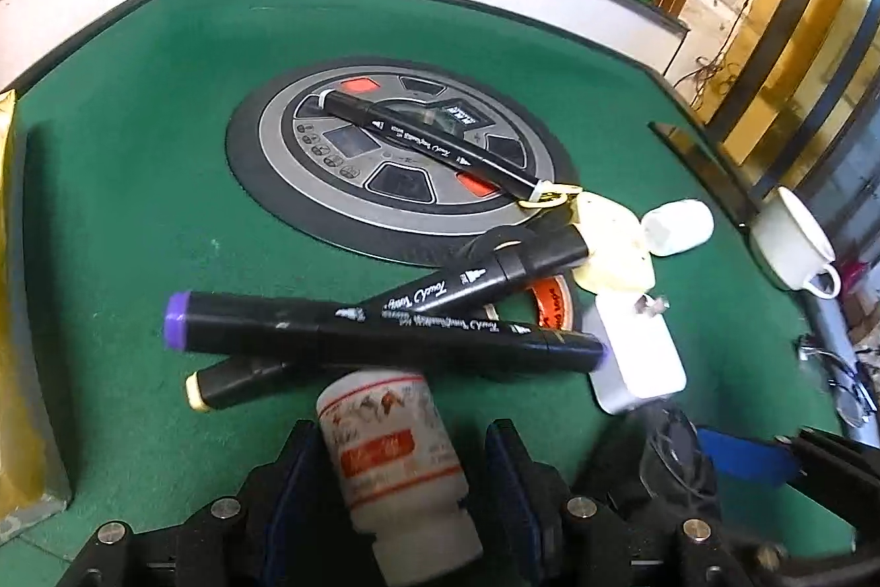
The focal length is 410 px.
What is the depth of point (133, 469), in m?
0.111
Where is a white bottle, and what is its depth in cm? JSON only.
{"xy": [391, 451], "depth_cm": 10.3}
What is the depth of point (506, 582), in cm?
11.6
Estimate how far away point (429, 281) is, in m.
0.137
